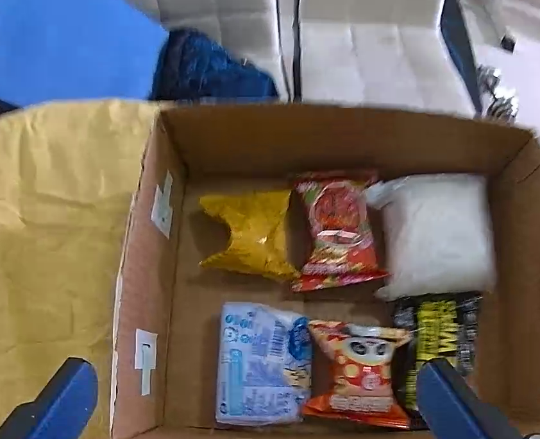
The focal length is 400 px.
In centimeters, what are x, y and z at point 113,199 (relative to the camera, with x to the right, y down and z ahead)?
(-15.8, -2.2, 37.9)

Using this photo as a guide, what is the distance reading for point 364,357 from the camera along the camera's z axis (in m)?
0.27

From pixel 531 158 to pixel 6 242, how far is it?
0.52 metres

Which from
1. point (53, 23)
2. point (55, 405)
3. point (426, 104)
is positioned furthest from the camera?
point (426, 104)

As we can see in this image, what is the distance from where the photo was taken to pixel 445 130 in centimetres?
30.4

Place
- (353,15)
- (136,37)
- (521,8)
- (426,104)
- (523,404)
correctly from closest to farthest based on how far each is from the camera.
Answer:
1. (523,404)
2. (136,37)
3. (426,104)
4. (353,15)
5. (521,8)

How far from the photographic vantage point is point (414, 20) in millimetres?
918

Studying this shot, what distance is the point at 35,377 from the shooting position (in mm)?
300

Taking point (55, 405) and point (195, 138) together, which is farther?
point (195, 138)

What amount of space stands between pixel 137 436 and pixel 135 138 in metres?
0.31

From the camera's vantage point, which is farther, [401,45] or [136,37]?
[401,45]

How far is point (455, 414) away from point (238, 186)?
0.31m

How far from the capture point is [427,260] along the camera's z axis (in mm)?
293

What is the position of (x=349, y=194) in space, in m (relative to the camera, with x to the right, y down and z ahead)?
(0.070, -0.022, 0.339)

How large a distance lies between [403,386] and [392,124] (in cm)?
21.3

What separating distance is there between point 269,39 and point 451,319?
2.463 ft

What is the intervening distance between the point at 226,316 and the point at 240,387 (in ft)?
0.18

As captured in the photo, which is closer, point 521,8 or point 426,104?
point 426,104

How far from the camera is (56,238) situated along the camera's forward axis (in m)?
0.36

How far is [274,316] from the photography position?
299mm

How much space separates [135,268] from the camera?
0.854ft

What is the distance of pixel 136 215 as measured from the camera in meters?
0.26

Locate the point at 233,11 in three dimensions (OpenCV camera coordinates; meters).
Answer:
(-0.075, -0.456, 0.776)
